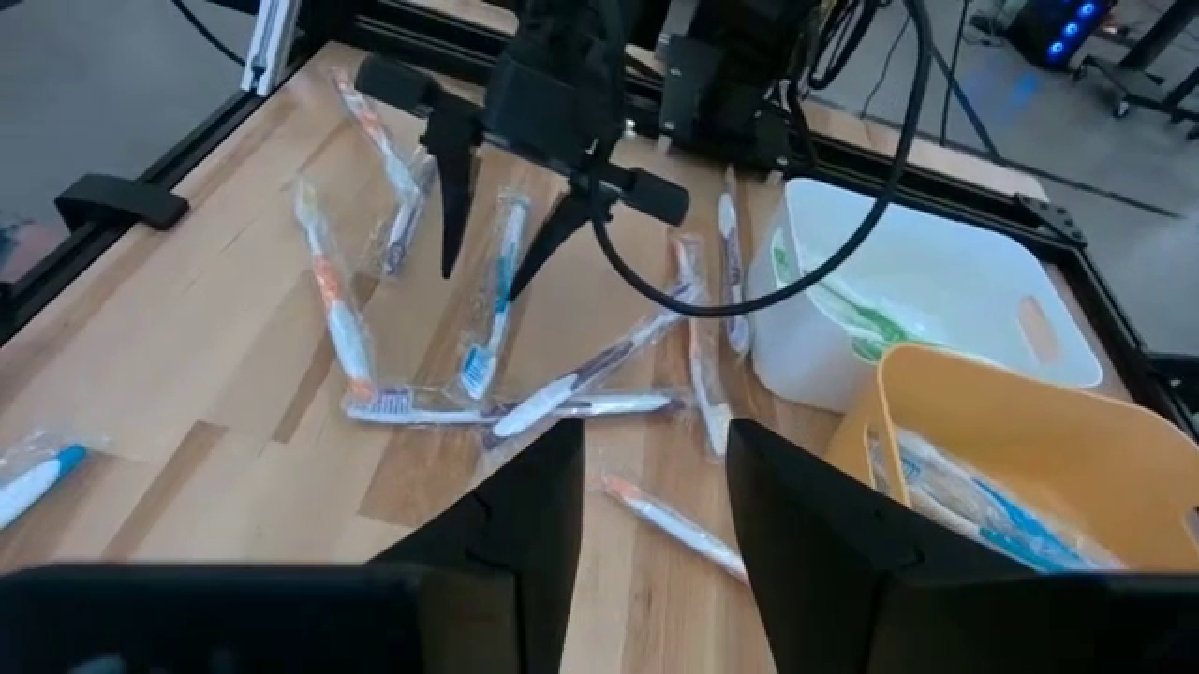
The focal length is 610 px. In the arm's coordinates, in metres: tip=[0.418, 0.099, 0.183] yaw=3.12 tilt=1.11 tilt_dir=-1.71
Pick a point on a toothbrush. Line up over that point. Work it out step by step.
Toothbrush: at (480, 362)
Spot straight below the gripper: below the picture
Offset right in the picture ~ -0.035 m
Offset up in the picture ~ 0.163 m
Picture right, in the arm's axes = (cos(yaw), sin(yaw)) = (cos(3.12), sin(3.12)) = (-1.000, 0.022)
Picture up, in the arm's axes = (-sin(yaw), cos(yaw)) = (-0.022, -1.000)
Move = offset right * picture right + offset up * picture up = -0.035 * (-1.000, 0.022) + 0.163 * (-0.022, -1.000) = (0.031, -0.164) m
Target = tip + move = (0.418, 0.099) + (0.031, -0.164) = (0.449, -0.065) m
Length of the move = sqrt(0.031**2 + (-0.164)**2) = 0.167 m
Lined up to begin with (within 0.02 m)? 0.167 >= 0.02, so no
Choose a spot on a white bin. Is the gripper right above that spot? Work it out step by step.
White bin: at (939, 268)
Spot straight below the gripper: below the picture
Offset right in the picture ~ 0.290 m
Offset up in the picture ~ 0.288 m
Picture right, in the arm's axes = (cos(yaw), sin(yaw)) = (cos(3.12), sin(3.12)) = (-1.000, 0.022)
Picture up, in the arm's axes = (-sin(yaw), cos(yaw)) = (-0.022, -1.000)
Move = offset right * picture right + offset up * picture up = 0.290 * (-1.000, 0.022) + 0.288 * (-0.022, -1.000) = (-0.296, -0.282) m
Target = tip + move = (0.418, 0.099) + (-0.296, -0.282) = (0.122, -0.183) m
Length of the move = sqrt((-0.296)**2 + (-0.282)**2) = 0.409 m
Lined up (within 0.02 m)? 0.409 >= 0.02, so no
